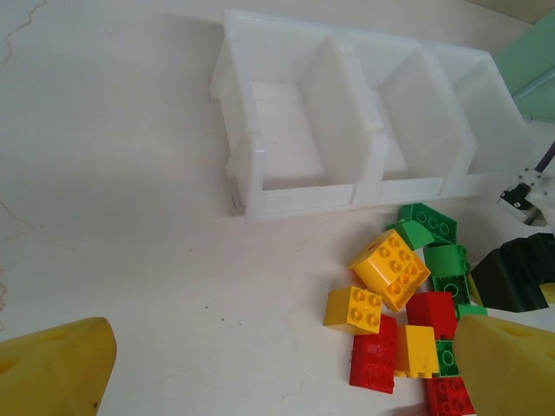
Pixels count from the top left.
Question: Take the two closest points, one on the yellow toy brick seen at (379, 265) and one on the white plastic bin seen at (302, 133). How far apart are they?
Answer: Around 41 mm

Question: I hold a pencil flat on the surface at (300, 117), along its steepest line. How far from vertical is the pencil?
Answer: Around 87°

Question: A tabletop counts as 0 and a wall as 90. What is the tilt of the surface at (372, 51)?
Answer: Around 86°

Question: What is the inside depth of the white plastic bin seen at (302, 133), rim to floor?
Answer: Around 75 mm

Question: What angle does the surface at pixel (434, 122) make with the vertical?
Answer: Around 9°

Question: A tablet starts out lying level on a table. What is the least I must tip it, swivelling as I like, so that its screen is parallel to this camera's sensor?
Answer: Around 31°

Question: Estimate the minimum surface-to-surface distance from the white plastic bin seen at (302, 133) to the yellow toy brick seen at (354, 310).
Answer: Around 69 mm

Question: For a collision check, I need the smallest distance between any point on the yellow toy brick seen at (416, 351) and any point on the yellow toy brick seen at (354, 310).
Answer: Around 30 mm

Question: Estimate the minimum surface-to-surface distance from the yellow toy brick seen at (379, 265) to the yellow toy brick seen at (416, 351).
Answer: Around 33 mm

